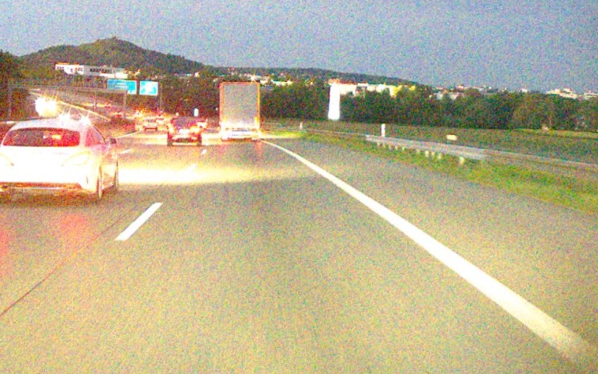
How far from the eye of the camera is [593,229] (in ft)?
56.4

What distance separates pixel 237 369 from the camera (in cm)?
737

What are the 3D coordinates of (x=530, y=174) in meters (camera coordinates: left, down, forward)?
(-5.54, -0.30, 28.55)

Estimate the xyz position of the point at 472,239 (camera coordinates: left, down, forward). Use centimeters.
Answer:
(-223, 64, 1540)

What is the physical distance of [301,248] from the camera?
46.4 feet

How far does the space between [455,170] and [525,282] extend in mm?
22709

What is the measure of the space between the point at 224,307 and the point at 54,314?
1389 mm

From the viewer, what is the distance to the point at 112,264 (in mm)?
12359

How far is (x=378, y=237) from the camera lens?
15396 mm

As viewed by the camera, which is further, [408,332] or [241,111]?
[241,111]

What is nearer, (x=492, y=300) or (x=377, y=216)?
(x=492, y=300)

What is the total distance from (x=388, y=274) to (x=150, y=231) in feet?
16.4

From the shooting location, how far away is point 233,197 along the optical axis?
2299 centimetres

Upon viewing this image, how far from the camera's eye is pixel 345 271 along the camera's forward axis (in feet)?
39.5

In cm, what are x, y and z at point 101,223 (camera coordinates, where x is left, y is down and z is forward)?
(284, 49, 1714)

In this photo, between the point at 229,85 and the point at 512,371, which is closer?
the point at 512,371

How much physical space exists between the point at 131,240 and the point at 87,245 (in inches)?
26.9

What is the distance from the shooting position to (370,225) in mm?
17201

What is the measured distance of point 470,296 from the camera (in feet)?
34.3

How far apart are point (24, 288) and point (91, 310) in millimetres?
1360

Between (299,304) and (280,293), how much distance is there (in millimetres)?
653

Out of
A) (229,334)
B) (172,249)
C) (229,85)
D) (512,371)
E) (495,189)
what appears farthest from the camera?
(229,85)

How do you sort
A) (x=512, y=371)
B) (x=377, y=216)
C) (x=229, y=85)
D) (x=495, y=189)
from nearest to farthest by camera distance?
1. (x=512, y=371)
2. (x=377, y=216)
3. (x=495, y=189)
4. (x=229, y=85)
